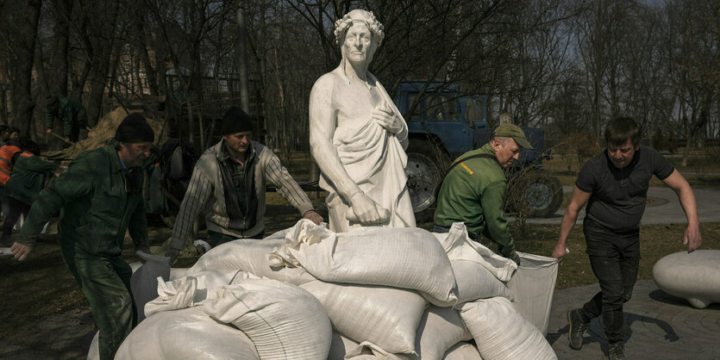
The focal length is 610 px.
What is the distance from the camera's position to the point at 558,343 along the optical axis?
15.3 feet

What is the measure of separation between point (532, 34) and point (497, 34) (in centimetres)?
88

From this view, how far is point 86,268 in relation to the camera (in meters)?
3.18

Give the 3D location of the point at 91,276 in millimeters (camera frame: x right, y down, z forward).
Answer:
(-1406, 504, 3182)

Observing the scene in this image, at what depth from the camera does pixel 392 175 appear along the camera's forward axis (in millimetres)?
3369

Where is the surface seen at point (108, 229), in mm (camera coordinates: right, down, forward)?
(-1350, 266, 3254)

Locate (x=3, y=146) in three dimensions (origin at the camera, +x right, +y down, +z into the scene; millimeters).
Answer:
(-5463, -508, 9289)

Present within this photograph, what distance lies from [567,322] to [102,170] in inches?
154

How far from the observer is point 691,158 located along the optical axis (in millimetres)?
27594

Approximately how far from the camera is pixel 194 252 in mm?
3898

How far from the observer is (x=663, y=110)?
112ft

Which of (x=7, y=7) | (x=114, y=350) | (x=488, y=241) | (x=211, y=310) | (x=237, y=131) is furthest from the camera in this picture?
(x=7, y=7)

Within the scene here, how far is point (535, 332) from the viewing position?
10.4 ft

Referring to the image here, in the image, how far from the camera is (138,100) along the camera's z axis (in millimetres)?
9617

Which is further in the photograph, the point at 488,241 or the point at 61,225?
the point at 488,241

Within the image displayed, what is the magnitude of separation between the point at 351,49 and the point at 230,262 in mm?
1320

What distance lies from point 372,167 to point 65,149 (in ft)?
27.7

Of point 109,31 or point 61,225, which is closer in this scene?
point 61,225

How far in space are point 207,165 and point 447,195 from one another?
5.16 feet

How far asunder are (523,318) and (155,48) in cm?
699

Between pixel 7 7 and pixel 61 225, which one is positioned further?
pixel 7 7

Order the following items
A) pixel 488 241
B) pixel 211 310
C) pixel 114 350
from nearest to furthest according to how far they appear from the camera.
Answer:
pixel 211 310 < pixel 114 350 < pixel 488 241

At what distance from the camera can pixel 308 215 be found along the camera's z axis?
3.73 meters
